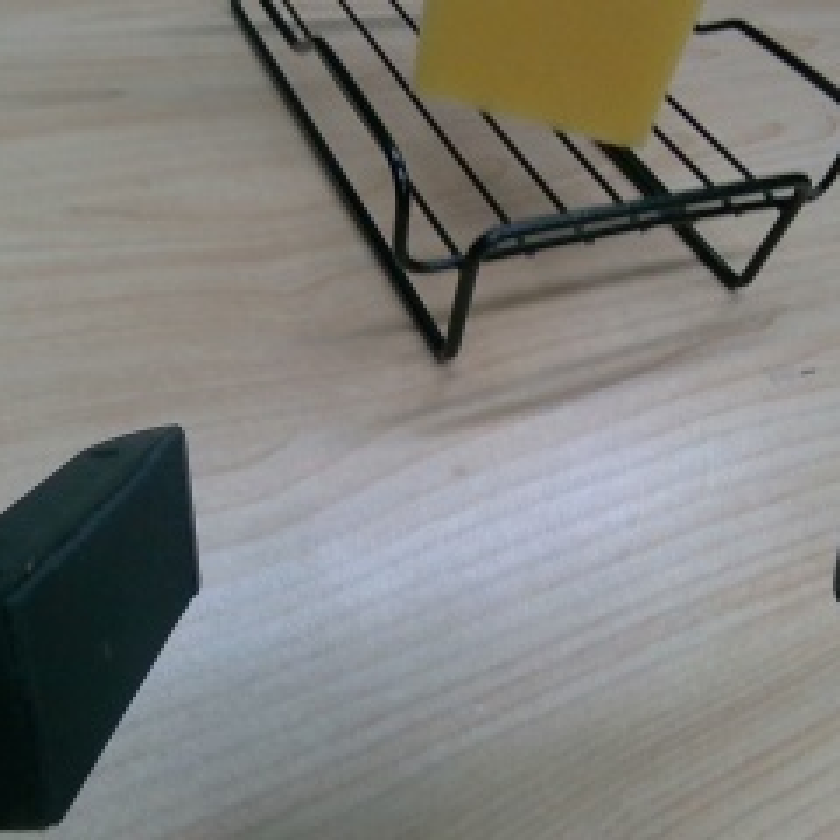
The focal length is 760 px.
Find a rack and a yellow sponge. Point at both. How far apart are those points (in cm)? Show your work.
Rack: at (572, 222), depth ≈ 17.5 cm
Yellow sponge: at (561, 61), depth ≈ 20.0 cm
Gap across the image ≈ 5.0 cm
Depth gap = 20.0 − 17.5 = 2.5 cm
Total distance = √(gap across the image² + depth gap²) = √(5.0² + 2.5²) = 5.6 cm
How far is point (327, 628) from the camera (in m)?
0.154
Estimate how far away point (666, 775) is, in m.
0.148
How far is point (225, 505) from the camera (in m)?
0.166
